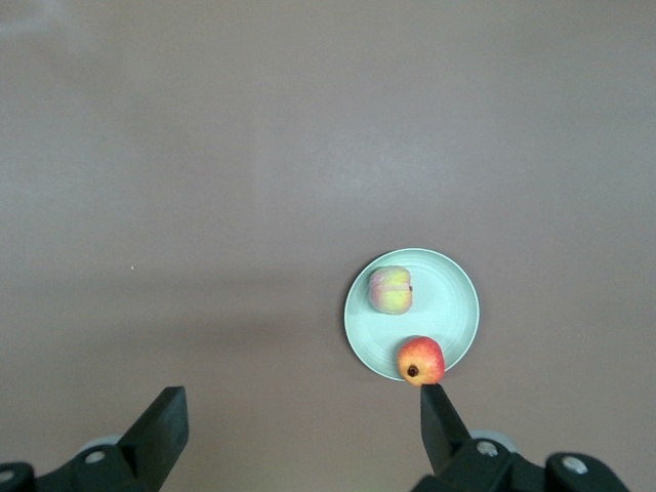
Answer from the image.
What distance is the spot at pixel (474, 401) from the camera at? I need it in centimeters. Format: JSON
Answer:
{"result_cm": 69.1}
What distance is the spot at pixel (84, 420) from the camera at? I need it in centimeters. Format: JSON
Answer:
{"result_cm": 67.7}
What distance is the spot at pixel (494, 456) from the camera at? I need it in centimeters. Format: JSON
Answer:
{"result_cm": 10.0}
